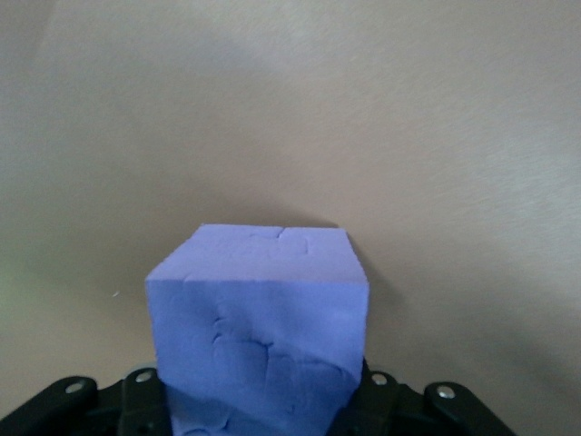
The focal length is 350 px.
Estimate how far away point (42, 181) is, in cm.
17.0
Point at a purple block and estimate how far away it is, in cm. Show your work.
Pixel: (259, 308)
Endpoints: (152, 330), (364, 330)
Apparent size = 364 - 152 = 212 px
True size: about 6.4 cm
Distance from the camera = focal length * true size / apparent size = 350 * 6.4 / 212 = 10.6 cm
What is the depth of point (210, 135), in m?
0.152
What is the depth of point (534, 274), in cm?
14.5
